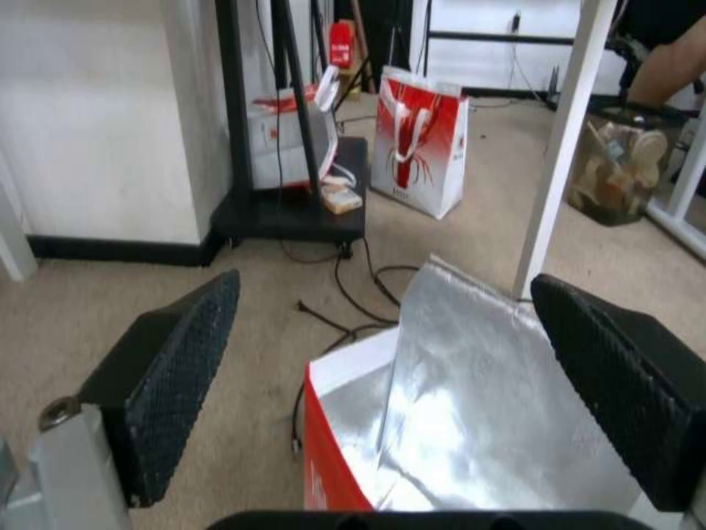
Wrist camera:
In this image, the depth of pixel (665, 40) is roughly 131.0 cm.
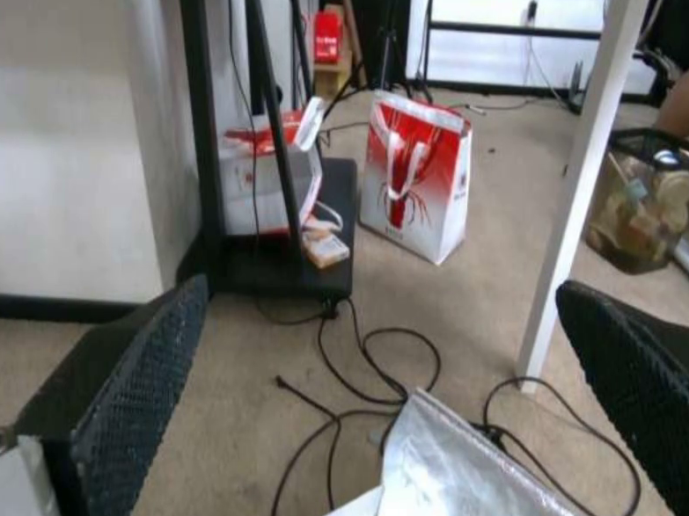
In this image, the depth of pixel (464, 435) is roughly 43.6 cm.
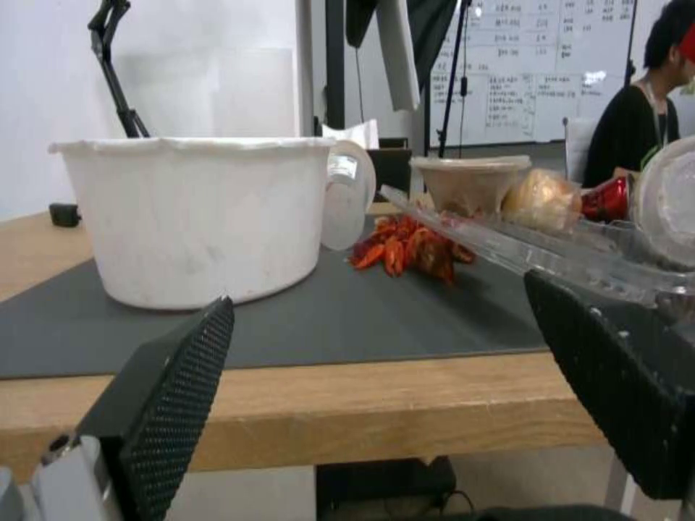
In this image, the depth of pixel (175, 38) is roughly 71.1 cm.
